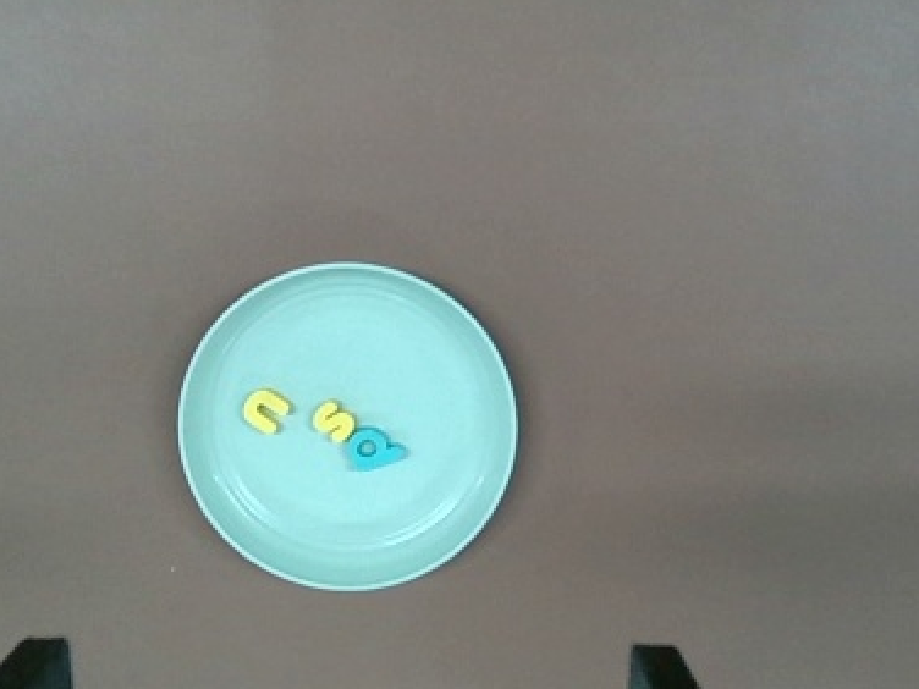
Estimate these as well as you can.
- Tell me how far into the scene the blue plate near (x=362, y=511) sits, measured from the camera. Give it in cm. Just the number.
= 58.3
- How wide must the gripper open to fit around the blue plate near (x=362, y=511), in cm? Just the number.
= 19.9
